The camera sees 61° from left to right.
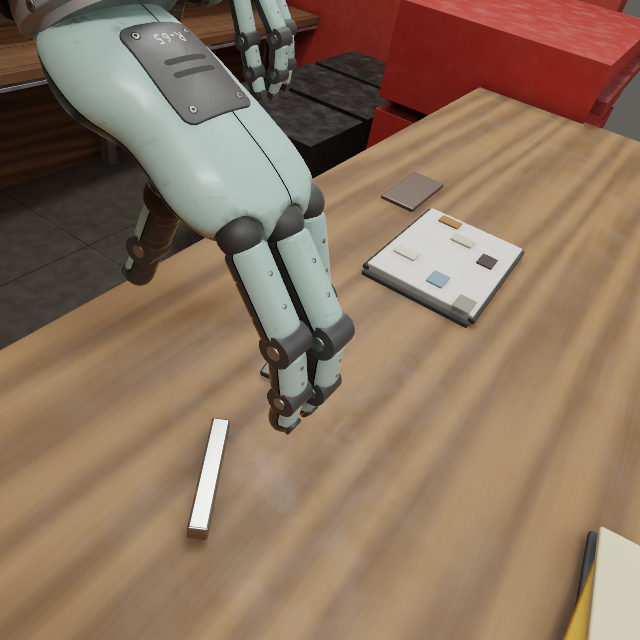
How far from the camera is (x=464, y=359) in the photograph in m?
0.531

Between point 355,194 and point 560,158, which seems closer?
point 355,194

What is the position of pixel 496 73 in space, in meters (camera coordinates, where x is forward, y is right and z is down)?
(1.198, 0.389, -0.544)

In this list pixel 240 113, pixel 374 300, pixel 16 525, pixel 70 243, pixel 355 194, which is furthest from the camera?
pixel 70 243

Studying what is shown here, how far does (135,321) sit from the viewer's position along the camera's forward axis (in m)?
0.494

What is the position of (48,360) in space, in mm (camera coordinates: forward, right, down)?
(444, -222, 33)

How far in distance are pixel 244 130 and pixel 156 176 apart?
0.036 meters

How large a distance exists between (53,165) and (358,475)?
2.174 meters

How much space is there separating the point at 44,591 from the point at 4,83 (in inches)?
61.65

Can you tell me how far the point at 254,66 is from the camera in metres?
0.461

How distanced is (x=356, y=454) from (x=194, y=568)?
0.146 meters

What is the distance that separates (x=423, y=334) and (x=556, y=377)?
135 mm

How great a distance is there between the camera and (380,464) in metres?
0.423

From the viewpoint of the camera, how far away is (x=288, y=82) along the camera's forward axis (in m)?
0.497

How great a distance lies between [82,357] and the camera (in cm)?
45.2

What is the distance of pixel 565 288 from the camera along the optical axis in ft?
2.158

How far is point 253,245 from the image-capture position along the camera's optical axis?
191mm

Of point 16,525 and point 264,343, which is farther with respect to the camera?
point 16,525

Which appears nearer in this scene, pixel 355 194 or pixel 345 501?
pixel 345 501

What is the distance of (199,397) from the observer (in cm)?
44.2

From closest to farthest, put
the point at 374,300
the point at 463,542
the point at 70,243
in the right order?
the point at 463,542 < the point at 374,300 < the point at 70,243

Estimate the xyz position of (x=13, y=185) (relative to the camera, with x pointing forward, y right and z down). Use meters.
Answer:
(2.046, -1.155, -0.507)

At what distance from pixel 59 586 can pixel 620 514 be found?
1.322 feet
